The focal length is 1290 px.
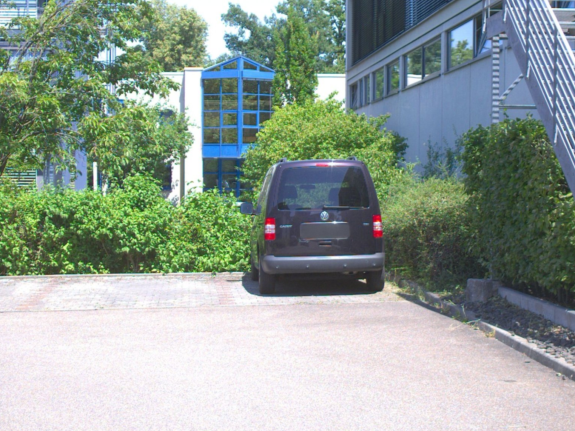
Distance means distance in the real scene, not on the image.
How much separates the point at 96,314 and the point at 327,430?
780 cm

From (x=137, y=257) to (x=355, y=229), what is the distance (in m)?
5.79

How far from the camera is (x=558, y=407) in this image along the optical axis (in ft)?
30.5

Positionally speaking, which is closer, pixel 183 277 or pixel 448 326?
pixel 448 326

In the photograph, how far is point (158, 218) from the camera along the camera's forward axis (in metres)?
21.4

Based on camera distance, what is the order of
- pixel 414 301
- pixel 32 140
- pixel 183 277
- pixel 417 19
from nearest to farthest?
pixel 414 301, pixel 183 277, pixel 32 140, pixel 417 19

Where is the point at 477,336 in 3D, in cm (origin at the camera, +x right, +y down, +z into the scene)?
(194, 123, 1326)

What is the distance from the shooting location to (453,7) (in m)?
29.3

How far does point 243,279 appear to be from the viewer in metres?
20.9

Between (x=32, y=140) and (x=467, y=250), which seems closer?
(x=467, y=250)

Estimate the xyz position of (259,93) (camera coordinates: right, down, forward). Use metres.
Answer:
(-1.51, -6.47, 69.07)

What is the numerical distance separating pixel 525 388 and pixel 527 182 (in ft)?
12.6

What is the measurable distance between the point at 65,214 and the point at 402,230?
18.2ft

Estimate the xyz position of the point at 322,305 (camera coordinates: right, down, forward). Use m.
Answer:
(0.44, 1.12, 16.28)

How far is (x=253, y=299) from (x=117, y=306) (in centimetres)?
188

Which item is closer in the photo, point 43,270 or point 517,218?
point 517,218

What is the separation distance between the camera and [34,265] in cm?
2155

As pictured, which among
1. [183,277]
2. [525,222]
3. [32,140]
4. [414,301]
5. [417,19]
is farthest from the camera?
[417,19]

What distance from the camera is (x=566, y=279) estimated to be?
40.9 feet

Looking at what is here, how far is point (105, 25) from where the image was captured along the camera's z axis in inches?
953

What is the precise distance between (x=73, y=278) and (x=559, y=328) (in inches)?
411

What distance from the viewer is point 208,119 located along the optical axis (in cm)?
6965

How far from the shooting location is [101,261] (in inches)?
853
